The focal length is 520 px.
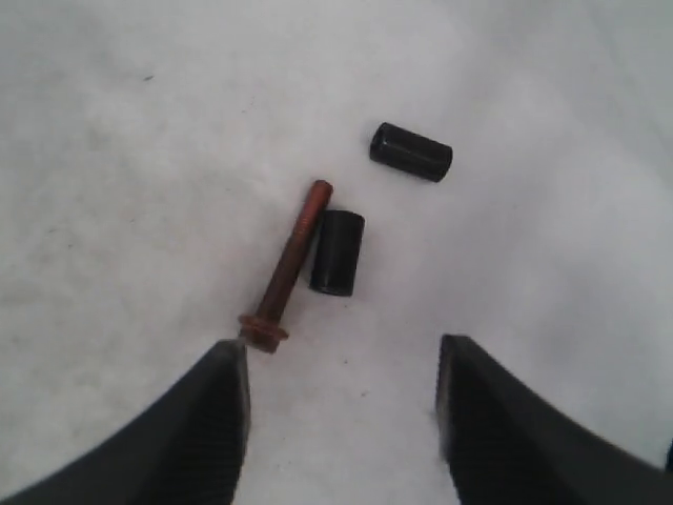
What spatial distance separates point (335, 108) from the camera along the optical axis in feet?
0.685

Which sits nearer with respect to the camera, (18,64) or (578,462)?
(578,462)

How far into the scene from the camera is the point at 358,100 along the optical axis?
0.212 meters

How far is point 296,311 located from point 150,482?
0.130 metres

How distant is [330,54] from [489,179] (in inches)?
3.40

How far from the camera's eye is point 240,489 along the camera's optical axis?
0.184 metres

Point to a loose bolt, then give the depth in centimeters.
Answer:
[289, 268], 19.4 centimeters

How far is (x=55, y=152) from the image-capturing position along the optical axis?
176mm

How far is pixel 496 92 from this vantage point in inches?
9.20

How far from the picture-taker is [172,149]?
18.8 cm

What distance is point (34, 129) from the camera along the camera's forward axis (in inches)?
6.89

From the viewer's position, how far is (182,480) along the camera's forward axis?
0.075m

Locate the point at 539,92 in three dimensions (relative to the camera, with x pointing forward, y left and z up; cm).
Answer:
(24.1, -9.3, 6.3)

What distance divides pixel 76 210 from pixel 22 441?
75 mm

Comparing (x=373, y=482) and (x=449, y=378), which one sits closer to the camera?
(x=449, y=378)

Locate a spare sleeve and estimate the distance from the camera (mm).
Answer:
(410, 153), 205 mm

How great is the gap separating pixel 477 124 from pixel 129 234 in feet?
0.490

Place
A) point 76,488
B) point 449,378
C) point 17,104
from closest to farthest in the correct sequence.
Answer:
point 76,488 < point 449,378 < point 17,104

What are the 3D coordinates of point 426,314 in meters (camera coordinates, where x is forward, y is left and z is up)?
(0.211, -0.036, -0.034)

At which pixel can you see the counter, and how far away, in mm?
(126,158), 183 mm
